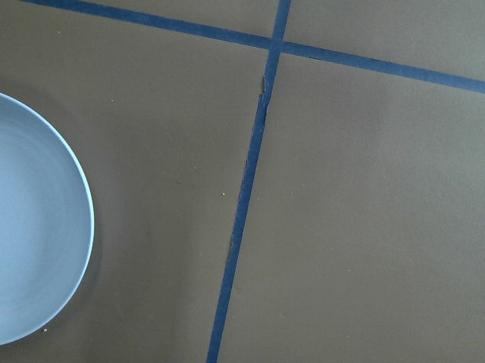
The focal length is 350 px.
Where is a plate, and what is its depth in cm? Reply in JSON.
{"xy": [46, 202], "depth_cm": 31.7}
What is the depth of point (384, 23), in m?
0.311
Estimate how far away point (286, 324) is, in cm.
33.1
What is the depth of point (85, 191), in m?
0.310
